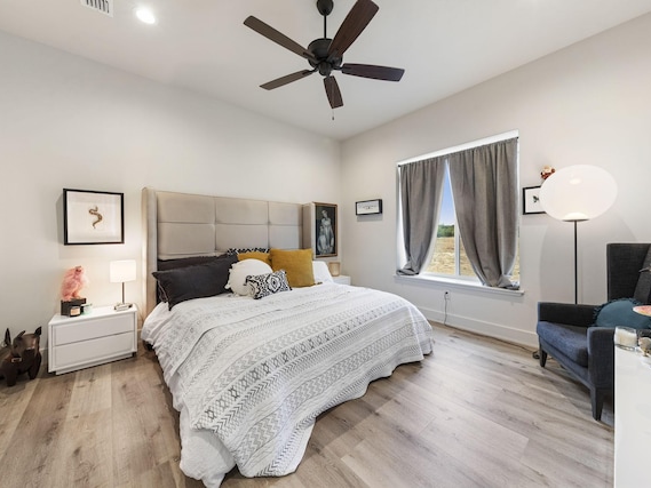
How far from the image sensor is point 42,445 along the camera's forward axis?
1.55 meters

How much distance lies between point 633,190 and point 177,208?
4327 millimetres

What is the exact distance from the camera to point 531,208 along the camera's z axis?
278cm

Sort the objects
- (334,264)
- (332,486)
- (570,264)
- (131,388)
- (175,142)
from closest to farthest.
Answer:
(332,486)
(131,388)
(570,264)
(175,142)
(334,264)

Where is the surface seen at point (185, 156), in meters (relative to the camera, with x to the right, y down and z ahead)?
(-1.67, -1.05, 3.23)

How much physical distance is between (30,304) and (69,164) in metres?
1.34

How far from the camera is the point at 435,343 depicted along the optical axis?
2.96m

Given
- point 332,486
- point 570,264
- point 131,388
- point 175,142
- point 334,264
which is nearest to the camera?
point 332,486

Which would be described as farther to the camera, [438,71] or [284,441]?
[438,71]

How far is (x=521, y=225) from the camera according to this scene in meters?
2.89

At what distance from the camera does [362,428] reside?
67.1 inches

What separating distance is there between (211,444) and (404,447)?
3.47 feet

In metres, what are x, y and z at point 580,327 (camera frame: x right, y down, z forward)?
(2.10, 0.69, 2.19)

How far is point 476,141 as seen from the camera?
3174 millimetres

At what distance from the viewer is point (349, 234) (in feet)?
15.6

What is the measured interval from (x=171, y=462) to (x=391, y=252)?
11.2 ft

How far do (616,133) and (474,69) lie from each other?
55.1 inches

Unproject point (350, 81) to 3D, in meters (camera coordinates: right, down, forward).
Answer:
(0.28, -1.81, 2.99)

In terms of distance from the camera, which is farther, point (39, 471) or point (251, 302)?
point (251, 302)

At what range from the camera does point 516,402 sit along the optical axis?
192cm

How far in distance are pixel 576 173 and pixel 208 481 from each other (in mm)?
3246

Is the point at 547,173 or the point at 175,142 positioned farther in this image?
the point at 175,142

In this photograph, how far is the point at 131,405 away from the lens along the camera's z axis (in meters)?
1.93
